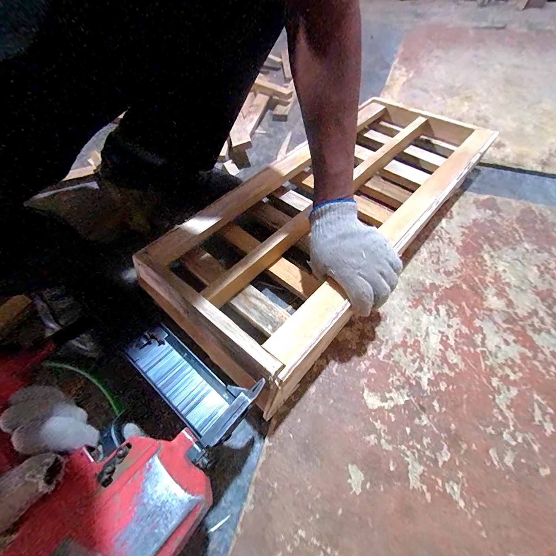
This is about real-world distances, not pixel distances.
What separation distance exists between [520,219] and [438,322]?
0.311 meters

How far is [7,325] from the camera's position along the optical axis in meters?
0.343

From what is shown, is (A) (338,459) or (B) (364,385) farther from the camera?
(B) (364,385)

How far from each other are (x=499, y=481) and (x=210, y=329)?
359 mm

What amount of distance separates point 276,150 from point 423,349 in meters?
0.569

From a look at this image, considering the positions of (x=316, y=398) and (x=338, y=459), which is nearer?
(x=338, y=459)

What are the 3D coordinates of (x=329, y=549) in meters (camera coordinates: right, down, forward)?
(0.050, 0.264, 0.263)

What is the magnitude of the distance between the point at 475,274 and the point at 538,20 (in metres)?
1.839

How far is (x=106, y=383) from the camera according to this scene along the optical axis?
1.215ft

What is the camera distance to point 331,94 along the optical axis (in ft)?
0.997

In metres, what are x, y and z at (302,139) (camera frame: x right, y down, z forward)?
(0.067, -0.387, 0.752)

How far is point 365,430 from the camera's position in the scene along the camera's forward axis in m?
0.320

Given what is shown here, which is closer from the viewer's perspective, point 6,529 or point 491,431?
point 6,529

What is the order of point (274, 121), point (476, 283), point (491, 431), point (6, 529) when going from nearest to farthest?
point (6, 529), point (491, 431), point (476, 283), point (274, 121)

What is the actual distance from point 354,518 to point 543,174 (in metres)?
0.768

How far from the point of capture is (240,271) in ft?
1.330

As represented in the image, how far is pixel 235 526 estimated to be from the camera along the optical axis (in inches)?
11.19

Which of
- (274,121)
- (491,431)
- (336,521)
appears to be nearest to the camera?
(336,521)

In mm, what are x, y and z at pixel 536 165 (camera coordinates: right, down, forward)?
(588, -257, 614)

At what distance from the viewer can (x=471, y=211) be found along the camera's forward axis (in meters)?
0.533

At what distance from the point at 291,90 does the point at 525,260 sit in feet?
2.414

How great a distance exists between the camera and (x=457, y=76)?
33.70 inches

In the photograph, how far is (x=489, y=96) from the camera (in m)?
0.788
